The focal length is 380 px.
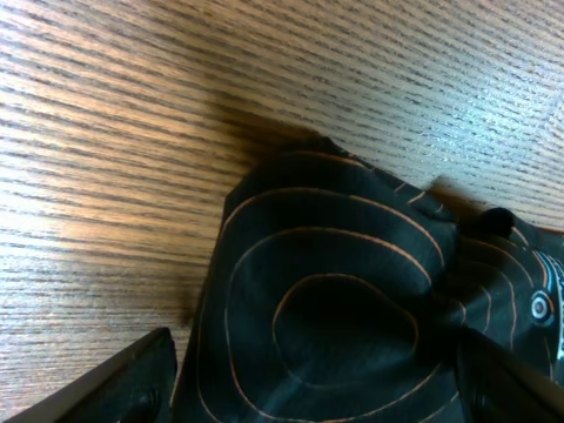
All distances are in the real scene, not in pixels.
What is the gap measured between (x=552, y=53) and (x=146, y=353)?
0.128 m

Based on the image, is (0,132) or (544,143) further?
(544,143)

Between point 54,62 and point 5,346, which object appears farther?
point 5,346

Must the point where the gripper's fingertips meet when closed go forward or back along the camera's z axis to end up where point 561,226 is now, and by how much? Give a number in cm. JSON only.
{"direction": "forward", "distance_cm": 4.1}

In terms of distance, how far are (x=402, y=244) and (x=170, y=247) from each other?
5.5cm

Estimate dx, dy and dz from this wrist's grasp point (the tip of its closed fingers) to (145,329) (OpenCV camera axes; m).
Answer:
(-0.045, -0.003, 0.010)

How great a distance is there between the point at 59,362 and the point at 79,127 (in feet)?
0.206

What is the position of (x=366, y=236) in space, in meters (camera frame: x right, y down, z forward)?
(0.018, 0.005, 0.080)

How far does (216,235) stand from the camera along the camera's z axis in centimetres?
9.7

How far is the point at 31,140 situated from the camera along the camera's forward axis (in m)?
0.077

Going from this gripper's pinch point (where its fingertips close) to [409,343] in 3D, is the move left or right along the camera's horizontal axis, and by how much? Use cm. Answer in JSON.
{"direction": "right", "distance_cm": 1.9}

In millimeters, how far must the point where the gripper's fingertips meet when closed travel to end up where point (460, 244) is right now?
48

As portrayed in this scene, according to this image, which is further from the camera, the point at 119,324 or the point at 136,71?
the point at 119,324

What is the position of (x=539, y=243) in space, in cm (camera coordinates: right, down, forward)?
(9.1, 1.1, 12.5)

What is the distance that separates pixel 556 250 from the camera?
0.131 metres

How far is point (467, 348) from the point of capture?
84mm

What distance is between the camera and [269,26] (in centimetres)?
7.8

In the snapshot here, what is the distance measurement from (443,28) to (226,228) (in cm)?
6.9

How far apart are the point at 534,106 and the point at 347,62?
63 mm

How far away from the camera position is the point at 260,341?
80 mm

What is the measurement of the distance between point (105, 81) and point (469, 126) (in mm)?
90

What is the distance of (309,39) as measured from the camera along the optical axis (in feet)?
0.266

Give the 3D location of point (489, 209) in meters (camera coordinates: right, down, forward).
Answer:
(0.068, -0.001, 0.119)

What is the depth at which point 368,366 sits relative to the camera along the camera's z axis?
0.078m

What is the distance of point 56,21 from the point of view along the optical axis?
0.069 m
